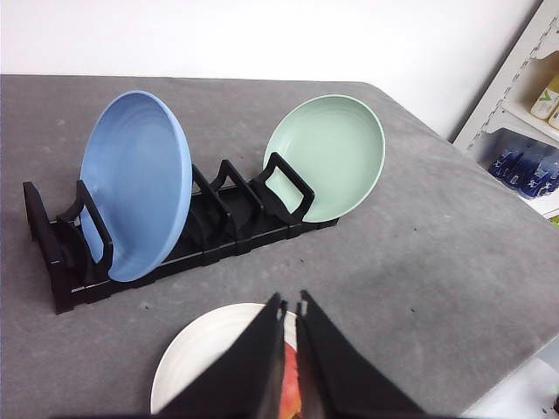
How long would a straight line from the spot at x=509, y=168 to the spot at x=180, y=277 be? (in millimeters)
My estimate is 1630 millimeters.
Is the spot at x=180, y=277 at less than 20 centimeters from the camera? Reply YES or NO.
NO
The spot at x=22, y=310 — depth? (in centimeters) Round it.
Its depth is about 40 centimeters.
